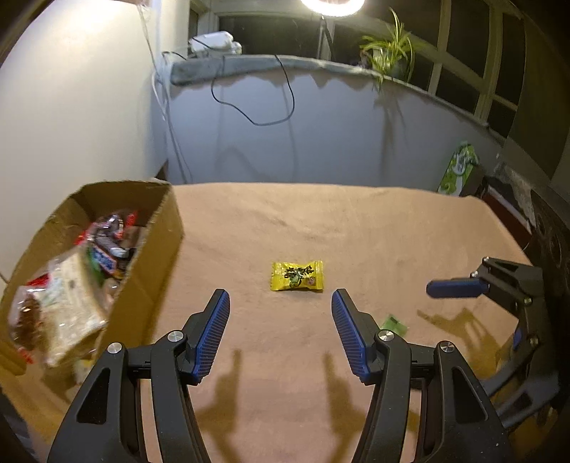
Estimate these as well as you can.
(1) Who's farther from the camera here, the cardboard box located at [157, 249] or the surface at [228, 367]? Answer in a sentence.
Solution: The cardboard box located at [157, 249] is more distant.
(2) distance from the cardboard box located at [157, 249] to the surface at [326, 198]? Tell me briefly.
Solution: Straight line: 221 millimetres.
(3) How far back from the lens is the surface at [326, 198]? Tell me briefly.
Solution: Approximately 294 millimetres.
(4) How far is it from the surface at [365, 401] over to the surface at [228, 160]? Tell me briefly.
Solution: About 723 millimetres, straight-line.
